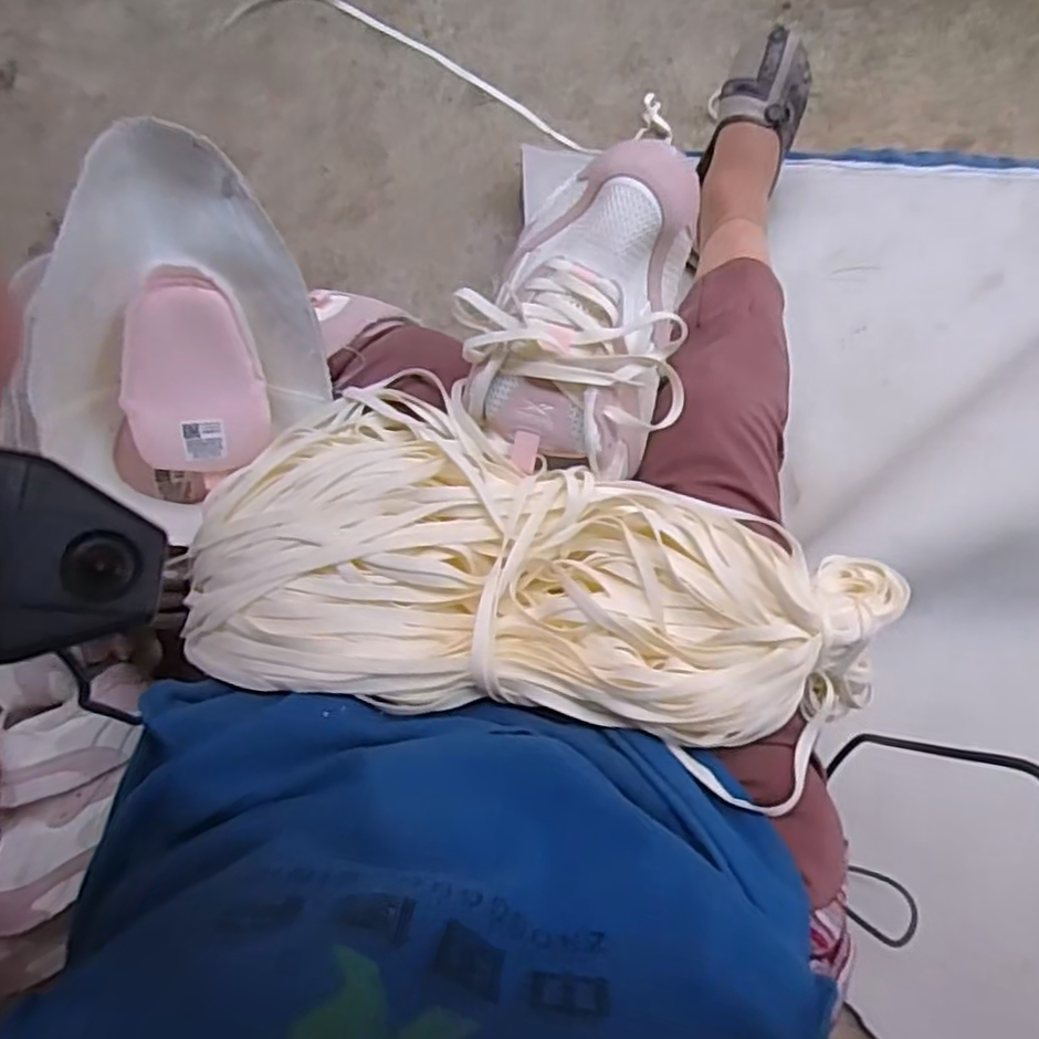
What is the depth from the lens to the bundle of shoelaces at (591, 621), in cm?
43.3
